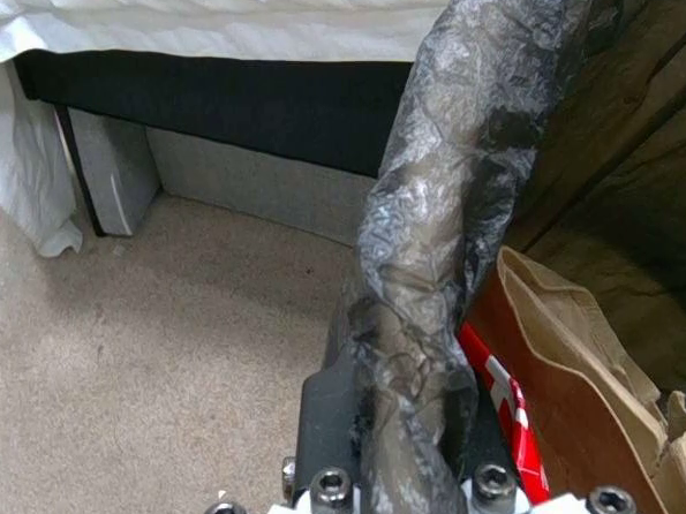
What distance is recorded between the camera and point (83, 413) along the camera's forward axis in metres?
0.683

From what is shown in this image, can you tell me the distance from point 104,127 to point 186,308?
21.6 centimetres

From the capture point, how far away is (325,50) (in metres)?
0.518

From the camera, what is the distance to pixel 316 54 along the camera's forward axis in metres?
0.525

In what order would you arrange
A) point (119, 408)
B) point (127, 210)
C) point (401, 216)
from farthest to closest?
point (127, 210)
point (119, 408)
point (401, 216)

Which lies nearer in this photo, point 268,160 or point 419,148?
point 419,148

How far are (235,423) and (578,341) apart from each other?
0.544m

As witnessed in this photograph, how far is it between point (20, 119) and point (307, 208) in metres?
0.389

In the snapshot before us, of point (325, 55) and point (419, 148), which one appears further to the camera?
point (325, 55)

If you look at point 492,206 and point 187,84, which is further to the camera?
point 187,84

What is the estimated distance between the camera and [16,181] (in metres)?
0.729

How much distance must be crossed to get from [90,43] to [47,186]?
24.1cm

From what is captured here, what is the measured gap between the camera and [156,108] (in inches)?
26.63

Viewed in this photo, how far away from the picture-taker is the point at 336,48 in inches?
20.26

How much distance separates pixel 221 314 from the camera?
780 millimetres

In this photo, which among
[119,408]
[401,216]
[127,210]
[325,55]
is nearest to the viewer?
[401,216]

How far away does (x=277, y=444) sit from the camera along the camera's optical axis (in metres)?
0.656

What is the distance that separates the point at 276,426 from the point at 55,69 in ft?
1.404

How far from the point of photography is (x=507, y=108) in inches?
5.07

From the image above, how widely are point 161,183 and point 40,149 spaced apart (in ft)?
0.672

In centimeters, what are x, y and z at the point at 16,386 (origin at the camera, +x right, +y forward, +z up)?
(-42.0, 70.8, -12.5)

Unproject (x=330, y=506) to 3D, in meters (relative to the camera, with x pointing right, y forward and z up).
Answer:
(-0.002, 0.099, -0.034)

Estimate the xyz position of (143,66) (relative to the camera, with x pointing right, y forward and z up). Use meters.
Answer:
(-0.227, 0.649, 0.162)
